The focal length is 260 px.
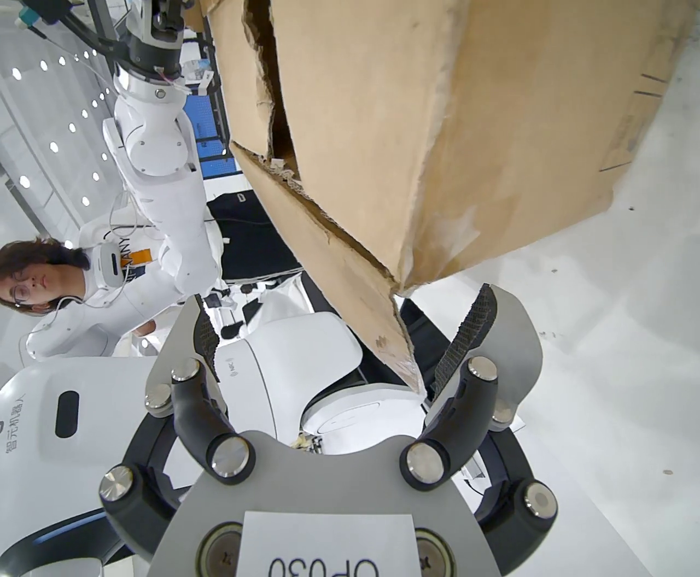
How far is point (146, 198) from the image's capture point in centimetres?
38.7

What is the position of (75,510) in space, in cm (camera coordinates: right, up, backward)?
(-30.7, -27.1, -27.6)

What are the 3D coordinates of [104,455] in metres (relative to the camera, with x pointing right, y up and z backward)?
(-0.296, -0.224, -0.319)

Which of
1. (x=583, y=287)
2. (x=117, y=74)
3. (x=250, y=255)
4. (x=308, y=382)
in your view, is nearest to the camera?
(x=583, y=287)

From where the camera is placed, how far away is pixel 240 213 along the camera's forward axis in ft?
3.128

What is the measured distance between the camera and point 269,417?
1.465 feet

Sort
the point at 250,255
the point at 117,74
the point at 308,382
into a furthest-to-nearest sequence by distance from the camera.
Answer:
1. the point at 250,255
2. the point at 308,382
3. the point at 117,74

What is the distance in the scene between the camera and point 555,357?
0.197 metres

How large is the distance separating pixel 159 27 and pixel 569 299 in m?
0.429

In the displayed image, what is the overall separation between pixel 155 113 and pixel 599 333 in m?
0.486

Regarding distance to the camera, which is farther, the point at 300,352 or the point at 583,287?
the point at 300,352

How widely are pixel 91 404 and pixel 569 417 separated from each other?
1.867 feet

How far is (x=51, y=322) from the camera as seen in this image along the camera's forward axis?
1.511ft

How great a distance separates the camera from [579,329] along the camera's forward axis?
0.175 m

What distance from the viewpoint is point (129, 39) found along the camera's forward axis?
0.791 ft

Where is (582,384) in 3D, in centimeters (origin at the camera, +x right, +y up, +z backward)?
(18.8, -7.8, -18.2)

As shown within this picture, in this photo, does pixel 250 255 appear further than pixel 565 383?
Yes

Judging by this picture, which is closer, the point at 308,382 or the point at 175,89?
the point at 175,89

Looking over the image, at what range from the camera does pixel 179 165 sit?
0.376m

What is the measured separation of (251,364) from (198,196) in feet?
1.013

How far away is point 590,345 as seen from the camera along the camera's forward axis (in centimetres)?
17.0

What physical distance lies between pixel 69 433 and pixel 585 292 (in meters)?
0.576

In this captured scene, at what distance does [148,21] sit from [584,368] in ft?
1.563
